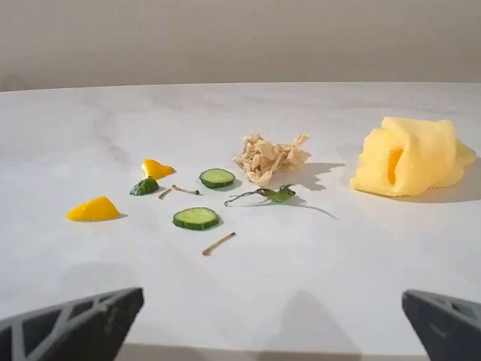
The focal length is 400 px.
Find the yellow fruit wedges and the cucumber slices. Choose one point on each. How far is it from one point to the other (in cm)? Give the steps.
Yellow fruit wedges: pixel (94, 209), depth ≈ 26.2 cm
Cucumber slices: pixel (195, 218), depth ≈ 25.1 cm
Gap in the image plane ≈ 7.1 cm
Depth gap = 26.2 − 25.1 = 1.1 cm
Total distance = √(gap in the image plane² + depth gap²) = √(7.1² + 1.1²) = 7.2 cm
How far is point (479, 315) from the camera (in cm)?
8.4
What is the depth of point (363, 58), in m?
1.067
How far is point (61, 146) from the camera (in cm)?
43.2
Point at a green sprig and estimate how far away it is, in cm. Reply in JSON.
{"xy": [272, 195], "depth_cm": 28.8}
